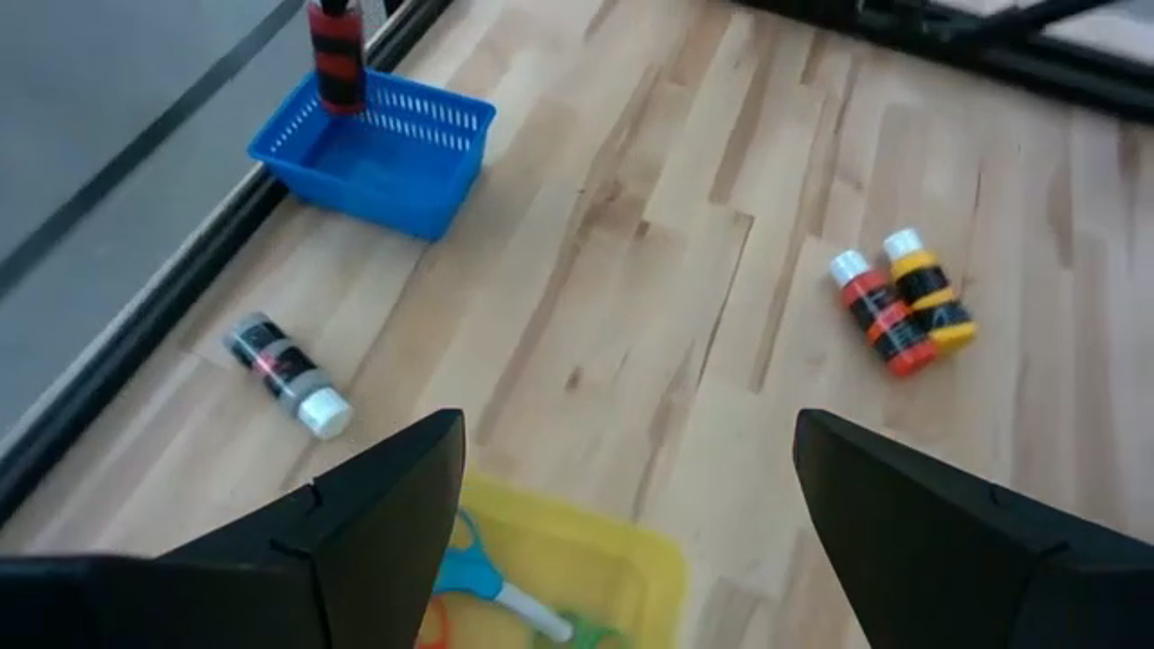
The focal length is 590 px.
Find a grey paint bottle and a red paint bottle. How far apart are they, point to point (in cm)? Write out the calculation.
Grey paint bottle: pixel (258, 343), depth: about 37.7 cm
Red paint bottle: pixel (898, 341), depth: about 41.3 cm
Offset across the image: about 43.5 cm
Depth offset = 41.3 - 37.7 = 3.6 cm
Distance = sqrt(offset across the image^2 + depth offset^2) = sqrt(43.5^2 + 3.6^2) = 43.6 cm
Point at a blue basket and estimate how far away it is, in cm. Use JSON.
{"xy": [383, 164], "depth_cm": 49.0}
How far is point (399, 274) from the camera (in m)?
0.445
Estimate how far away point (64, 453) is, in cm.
36.9
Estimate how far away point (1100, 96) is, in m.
0.570
